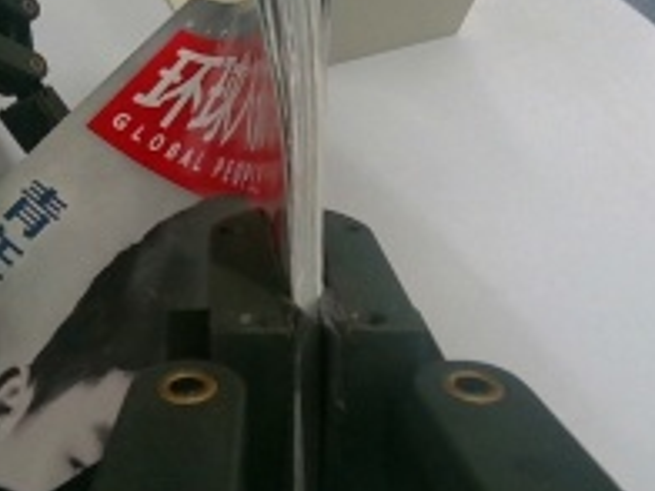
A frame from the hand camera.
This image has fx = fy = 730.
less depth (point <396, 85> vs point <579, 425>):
point <579, 425>
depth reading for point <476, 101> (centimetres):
37.0
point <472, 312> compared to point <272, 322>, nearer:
point <272, 322>
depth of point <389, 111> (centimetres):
35.2
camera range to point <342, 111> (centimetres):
34.5
